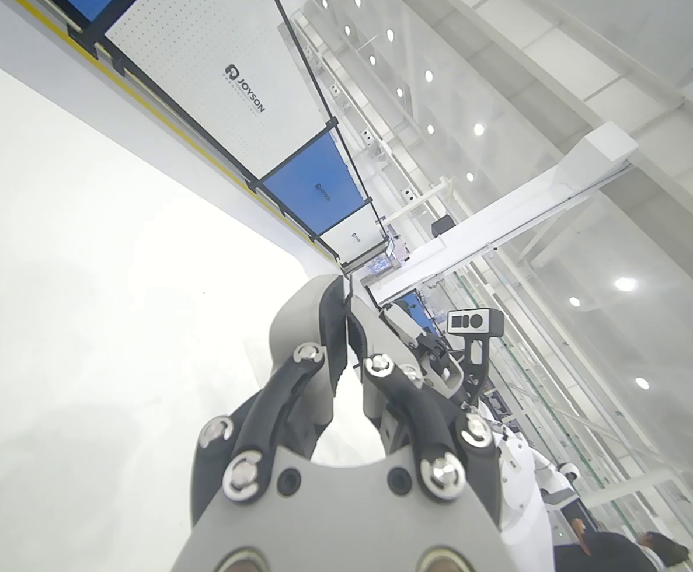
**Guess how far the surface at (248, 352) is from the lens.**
35.8 cm

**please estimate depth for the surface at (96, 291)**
21.5 cm

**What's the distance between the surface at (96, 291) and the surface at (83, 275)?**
1.6 cm

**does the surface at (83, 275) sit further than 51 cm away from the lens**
No

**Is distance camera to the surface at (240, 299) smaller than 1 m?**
Yes

